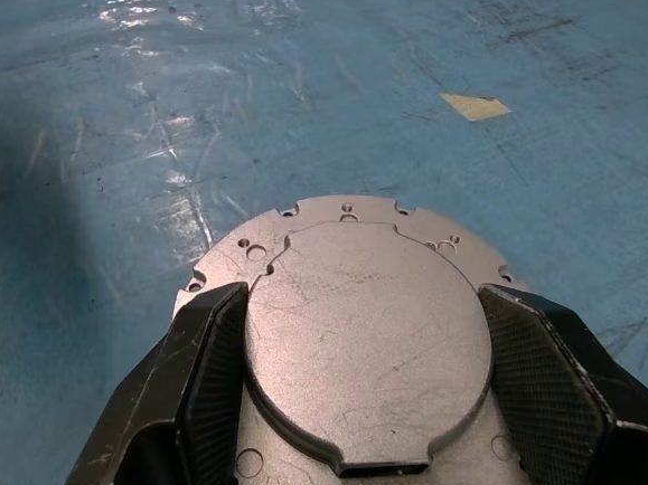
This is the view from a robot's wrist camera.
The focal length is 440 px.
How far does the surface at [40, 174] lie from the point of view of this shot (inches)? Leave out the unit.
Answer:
7.7
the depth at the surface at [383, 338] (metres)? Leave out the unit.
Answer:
0.094
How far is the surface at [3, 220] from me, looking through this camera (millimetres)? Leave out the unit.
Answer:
177
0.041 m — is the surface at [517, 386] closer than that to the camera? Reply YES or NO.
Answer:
NO.
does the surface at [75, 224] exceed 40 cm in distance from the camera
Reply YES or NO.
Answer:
NO.
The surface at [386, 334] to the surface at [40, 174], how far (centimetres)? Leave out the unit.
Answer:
18.0
